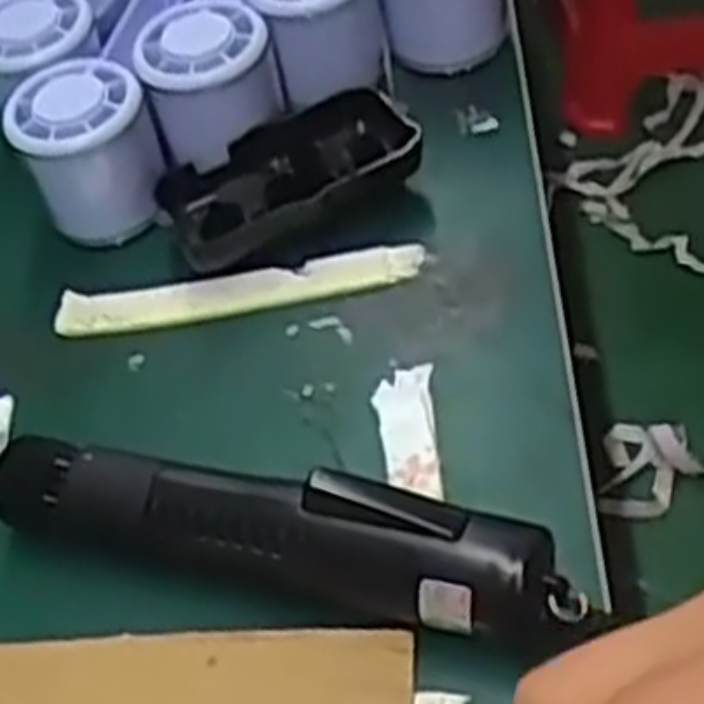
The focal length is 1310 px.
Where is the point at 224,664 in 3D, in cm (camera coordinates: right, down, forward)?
(-4.1, 10.0, 41.3)

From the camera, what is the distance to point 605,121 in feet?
4.985

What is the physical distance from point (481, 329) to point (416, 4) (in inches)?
6.13

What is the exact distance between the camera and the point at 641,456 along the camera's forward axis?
1.305 m

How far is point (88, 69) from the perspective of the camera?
0.541 metres

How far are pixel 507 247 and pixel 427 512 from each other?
5.85 inches

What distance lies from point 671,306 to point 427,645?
113.4 cm

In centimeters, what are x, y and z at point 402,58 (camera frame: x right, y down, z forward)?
(2.2, -12.9, 59.3)

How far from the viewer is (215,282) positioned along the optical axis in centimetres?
52.4

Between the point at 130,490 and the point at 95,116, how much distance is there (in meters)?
0.165

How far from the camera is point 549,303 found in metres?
0.488

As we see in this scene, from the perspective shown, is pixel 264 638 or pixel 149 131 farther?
pixel 149 131

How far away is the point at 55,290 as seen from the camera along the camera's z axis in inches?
21.15

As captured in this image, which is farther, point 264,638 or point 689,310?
point 689,310

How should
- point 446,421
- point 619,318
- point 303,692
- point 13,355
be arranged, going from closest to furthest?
point 303,692 → point 446,421 → point 13,355 → point 619,318

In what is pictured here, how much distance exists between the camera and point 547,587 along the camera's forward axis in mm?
394

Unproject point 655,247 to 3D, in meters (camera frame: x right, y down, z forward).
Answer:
(0.335, -0.115, 1.458)

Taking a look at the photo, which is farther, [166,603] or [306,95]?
[306,95]

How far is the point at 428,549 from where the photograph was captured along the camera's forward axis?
0.401 meters

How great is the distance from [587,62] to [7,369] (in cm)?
109.0

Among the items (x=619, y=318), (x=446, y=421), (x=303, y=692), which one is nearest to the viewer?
(x=303, y=692)

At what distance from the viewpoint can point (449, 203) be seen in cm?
54.4

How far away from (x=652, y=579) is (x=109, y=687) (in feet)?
2.958
